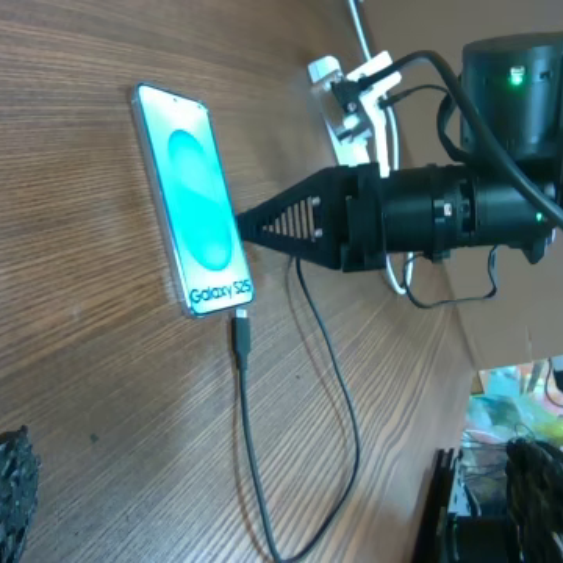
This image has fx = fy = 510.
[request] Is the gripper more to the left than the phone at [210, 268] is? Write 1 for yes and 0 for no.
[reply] 0
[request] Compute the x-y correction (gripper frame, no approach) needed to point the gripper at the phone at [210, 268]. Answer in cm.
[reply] 4 centimeters to the left; 6 centimeters down
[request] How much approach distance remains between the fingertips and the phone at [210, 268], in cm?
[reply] 22 centimeters
